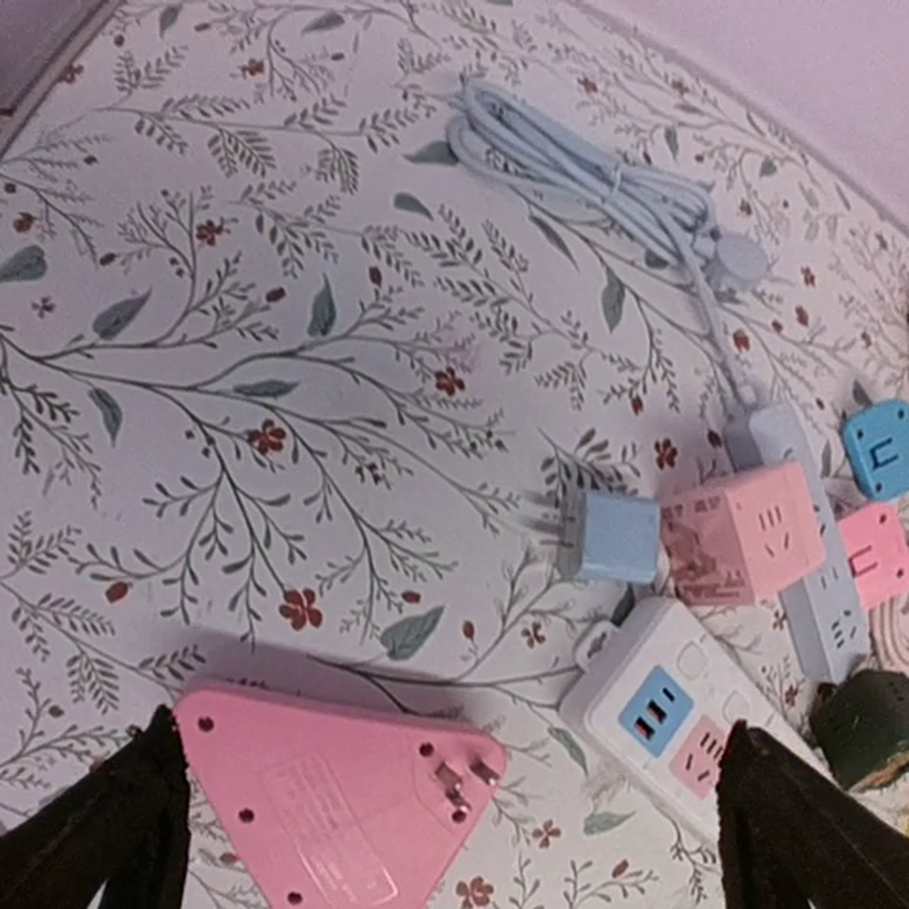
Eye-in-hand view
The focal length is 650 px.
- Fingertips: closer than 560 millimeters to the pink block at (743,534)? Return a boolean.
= true
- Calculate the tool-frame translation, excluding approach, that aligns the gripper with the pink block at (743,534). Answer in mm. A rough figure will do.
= 133 to the right; 69 down
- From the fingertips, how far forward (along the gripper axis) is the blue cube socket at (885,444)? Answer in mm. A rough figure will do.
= 279
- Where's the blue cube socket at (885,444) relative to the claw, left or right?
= right
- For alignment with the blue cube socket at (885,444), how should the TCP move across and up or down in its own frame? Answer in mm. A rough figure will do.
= 296 to the right; 73 down
